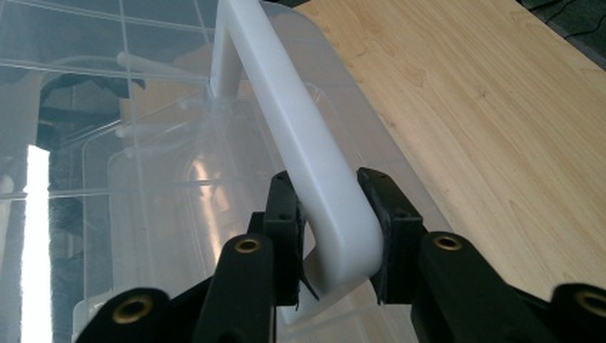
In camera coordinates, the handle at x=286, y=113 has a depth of 3.8in.
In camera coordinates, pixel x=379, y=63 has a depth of 16.9in.
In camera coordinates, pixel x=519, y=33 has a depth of 15.9in.
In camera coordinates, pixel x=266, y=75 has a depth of 4.4in.
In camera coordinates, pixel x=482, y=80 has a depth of 15.1in.
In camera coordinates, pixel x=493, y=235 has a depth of 11.9in.
